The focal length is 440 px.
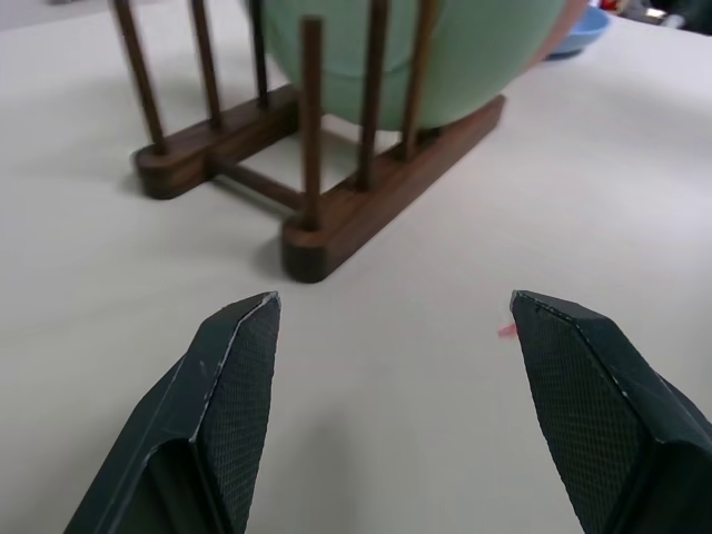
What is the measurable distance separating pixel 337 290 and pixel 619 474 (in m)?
0.13

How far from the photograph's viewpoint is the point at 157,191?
0.22 metres

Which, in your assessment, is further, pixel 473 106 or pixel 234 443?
pixel 473 106

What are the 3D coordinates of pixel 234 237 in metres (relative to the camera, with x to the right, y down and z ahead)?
(-0.056, -0.015, 0.203)

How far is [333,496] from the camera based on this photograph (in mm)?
119

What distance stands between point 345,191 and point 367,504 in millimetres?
132

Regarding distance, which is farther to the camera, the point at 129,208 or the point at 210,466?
the point at 129,208

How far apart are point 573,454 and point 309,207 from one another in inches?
5.02

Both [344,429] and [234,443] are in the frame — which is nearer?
[234,443]

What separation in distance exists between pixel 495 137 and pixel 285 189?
0.532ft

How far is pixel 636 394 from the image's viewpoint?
0.06 m

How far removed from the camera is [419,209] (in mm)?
231

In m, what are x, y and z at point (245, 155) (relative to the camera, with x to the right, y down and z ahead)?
(-0.063, -0.065, 0.250)

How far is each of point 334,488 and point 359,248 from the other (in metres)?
0.11

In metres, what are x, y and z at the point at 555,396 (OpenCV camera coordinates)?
(0.038, 0.024, 0.084)

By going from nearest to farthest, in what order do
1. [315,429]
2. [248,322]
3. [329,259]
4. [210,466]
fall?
[210,466], [248,322], [315,429], [329,259]

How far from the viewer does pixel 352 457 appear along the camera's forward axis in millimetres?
129

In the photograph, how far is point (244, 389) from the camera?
7.6 centimetres

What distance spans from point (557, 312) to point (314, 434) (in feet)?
0.27

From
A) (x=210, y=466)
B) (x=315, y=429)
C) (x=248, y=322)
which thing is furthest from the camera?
(x=315, y=429)

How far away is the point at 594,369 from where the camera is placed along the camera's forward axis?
0.227 feet

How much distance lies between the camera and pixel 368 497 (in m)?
0.12

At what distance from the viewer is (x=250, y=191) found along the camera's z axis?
231 mm
